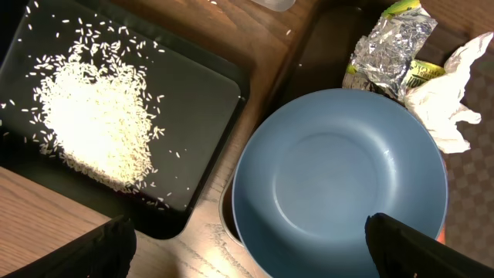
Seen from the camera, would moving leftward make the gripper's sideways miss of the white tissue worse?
yes
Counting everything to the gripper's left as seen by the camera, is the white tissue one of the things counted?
no
